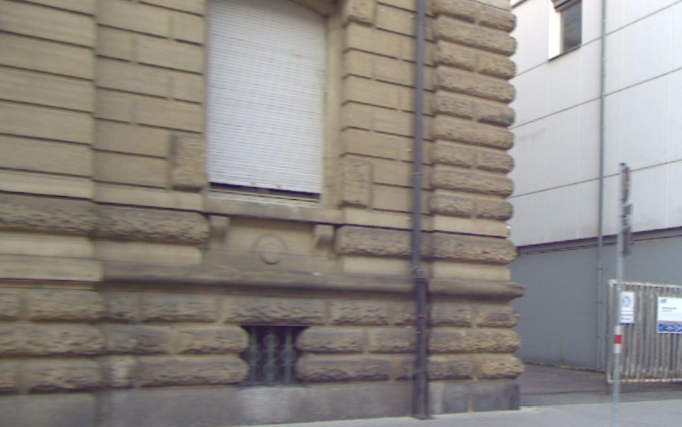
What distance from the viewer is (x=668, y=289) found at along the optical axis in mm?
14453

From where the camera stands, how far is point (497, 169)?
38.8ft

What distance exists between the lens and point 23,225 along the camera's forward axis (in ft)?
29.7

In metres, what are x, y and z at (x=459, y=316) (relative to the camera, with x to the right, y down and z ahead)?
(1.80, 1.50, 11.16)

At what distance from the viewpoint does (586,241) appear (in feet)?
67.0

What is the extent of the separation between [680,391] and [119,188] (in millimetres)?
10405

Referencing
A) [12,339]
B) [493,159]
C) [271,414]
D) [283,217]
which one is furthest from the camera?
[493,159]

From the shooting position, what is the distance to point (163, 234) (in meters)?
9.86

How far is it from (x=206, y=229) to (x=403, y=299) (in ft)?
9.59

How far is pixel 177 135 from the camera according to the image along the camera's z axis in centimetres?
999

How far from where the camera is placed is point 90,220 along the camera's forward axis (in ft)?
30.4

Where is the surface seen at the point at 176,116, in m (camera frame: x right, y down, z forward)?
(-2.04, -1.15, 10.13)

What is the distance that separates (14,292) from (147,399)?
1.88 metres

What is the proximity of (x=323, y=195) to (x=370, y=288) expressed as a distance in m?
1.45

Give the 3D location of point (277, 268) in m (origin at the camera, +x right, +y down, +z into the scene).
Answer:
(-0.84, 0.72, 10.23)

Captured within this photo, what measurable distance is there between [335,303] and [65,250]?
136 inches

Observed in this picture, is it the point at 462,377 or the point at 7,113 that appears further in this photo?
the point at 462,377

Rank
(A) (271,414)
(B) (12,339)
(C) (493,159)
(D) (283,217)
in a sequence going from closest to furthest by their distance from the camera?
(B) (12,339) → (A) (271,414) → (D) (283,217) → (C) (493,159)

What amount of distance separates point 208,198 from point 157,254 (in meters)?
0.97

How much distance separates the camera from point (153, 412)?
30.9ft

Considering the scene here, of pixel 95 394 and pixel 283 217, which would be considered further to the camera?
pixel 283 217

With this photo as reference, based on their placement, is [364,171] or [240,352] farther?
[364,171]

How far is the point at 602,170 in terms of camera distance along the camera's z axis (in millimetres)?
19870
